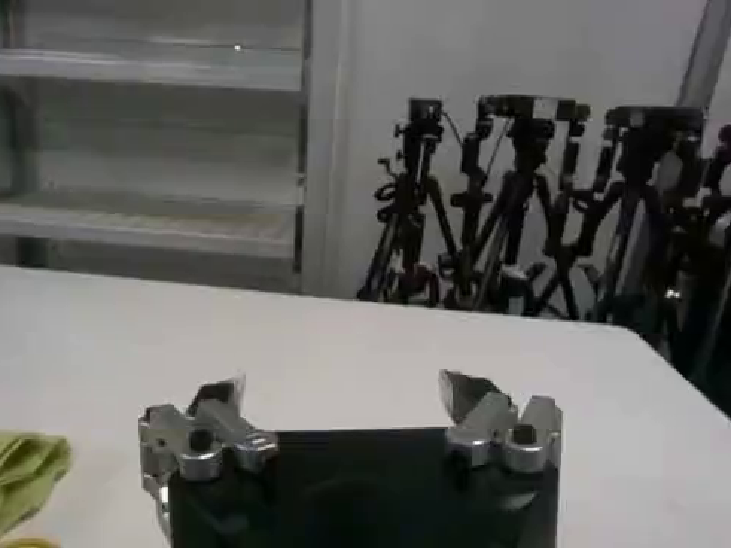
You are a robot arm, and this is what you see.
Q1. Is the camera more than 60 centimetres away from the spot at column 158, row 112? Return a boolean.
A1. true

